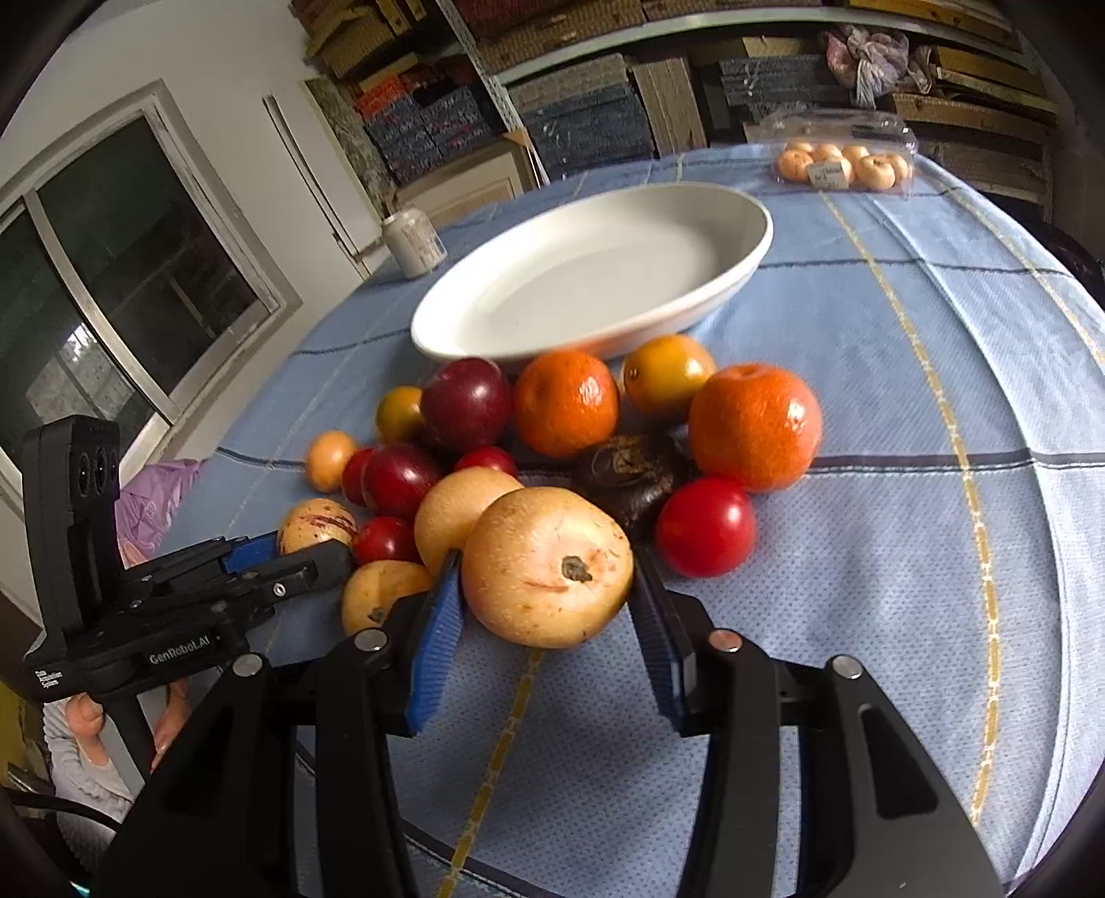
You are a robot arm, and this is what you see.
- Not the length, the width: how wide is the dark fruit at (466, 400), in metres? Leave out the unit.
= 0.038
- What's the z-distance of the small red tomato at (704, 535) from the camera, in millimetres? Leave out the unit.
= 115
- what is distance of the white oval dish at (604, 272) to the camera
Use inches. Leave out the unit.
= 11.4
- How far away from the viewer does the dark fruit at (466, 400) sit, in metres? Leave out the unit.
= 0.164
